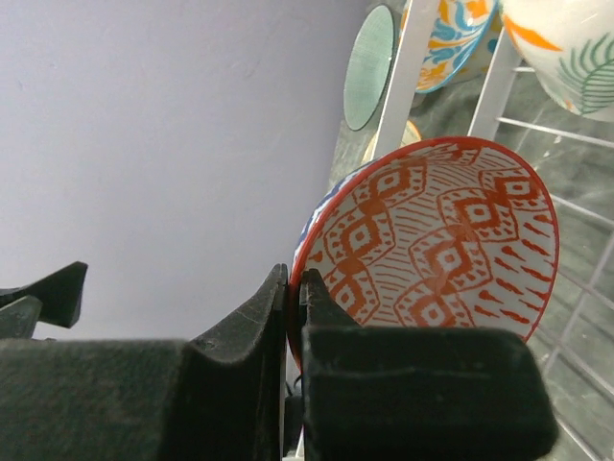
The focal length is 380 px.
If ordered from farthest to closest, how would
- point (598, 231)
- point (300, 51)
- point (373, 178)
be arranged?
point (300, 51)
point (598, 231)
point (373, 178)

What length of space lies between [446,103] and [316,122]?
1.039ft

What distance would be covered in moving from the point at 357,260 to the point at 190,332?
2.089 feet

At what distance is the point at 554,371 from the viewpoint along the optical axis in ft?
0.668

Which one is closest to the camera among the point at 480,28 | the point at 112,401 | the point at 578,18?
the point at 112,401

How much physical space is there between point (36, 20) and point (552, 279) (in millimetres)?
635

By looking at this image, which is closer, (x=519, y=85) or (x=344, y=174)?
(x=519, y=85)

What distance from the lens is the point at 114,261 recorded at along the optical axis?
63.6cm

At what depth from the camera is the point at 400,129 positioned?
194mm

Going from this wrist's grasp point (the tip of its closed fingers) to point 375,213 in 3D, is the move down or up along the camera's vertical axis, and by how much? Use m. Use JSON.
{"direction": "up", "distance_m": 0.023}

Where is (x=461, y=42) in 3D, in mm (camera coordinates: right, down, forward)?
(114, -143, 289)

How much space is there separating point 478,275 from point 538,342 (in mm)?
72

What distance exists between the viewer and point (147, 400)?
0.099 feet

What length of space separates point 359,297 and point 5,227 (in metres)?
0.640

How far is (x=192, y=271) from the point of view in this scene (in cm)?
67.4

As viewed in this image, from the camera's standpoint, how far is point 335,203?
0.130 metres

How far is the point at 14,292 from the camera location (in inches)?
15.14

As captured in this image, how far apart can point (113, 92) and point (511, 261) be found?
56.3cm

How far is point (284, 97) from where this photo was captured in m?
0.588

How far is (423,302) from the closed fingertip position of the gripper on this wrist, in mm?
70

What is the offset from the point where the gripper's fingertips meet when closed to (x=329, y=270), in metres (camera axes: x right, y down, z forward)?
(0.010, 0.002, 0.018)

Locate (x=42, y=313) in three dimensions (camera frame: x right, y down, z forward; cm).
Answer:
(-28.0, 8.8, 38.4)

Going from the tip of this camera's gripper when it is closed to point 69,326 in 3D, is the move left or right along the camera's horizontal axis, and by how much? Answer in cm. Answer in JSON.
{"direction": "left", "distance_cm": 25.5}

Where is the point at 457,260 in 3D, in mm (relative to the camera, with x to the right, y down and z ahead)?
(70, 16, 183)

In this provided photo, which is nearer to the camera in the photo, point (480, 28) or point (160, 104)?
point (480, 28)

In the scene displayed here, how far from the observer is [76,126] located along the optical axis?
0.542 m
